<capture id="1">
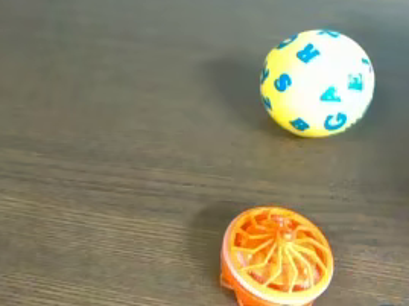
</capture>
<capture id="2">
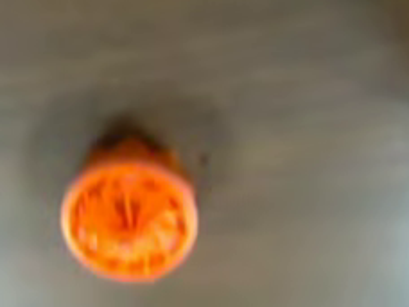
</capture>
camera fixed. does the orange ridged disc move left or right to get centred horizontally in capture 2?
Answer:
Right.
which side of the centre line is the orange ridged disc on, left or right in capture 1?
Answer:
Right.
